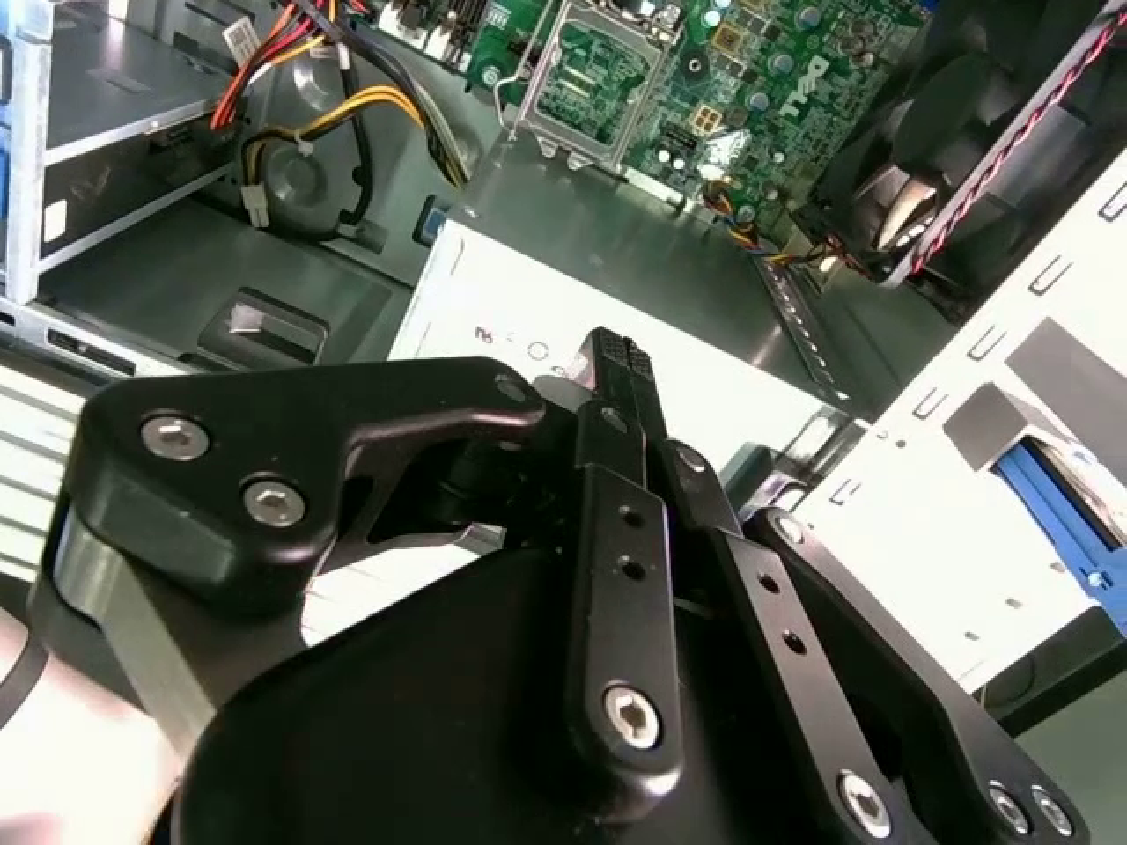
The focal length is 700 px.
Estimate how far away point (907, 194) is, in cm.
22.3
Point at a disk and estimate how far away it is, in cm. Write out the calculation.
Position in the image: (1057, 507)
Edges: (1057, 551), (1095, 520)
Apparent size = √((1095 − 1057)² + (551 − 520)²) = 49 px
Actual size ≈ 2.1 cm
Depth = focal length × actual size ÷ apparent size = 700 × 2.1 ÷ 49 = 30.0 cm
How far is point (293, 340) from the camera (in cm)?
22.2
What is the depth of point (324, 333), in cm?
21.9
